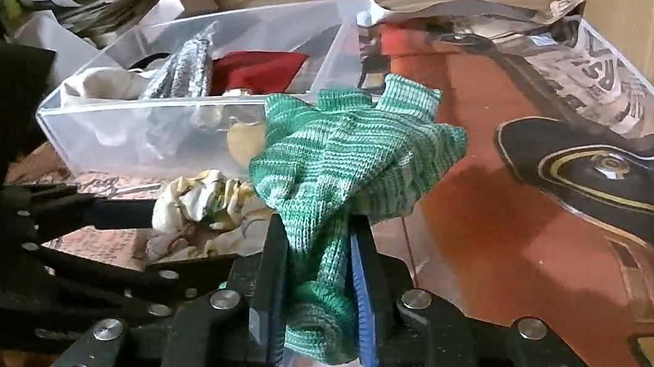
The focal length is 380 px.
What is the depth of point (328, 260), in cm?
10.3
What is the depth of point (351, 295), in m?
0.101
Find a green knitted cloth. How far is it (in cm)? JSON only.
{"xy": [340, 157], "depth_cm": 11.4}
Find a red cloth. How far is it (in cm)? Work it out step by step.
Position in the image: (258, 71)
Edges: (212, 73), (297, 71)
Apparent size = √((297 - 212)² + (73 - 71)²) = 85 px
True size ≈ 6.7 cm
Depth = focal length · true size / apparent size = 380 · 6.7 / 85 = 30.0 cm
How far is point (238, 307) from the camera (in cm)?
7.6
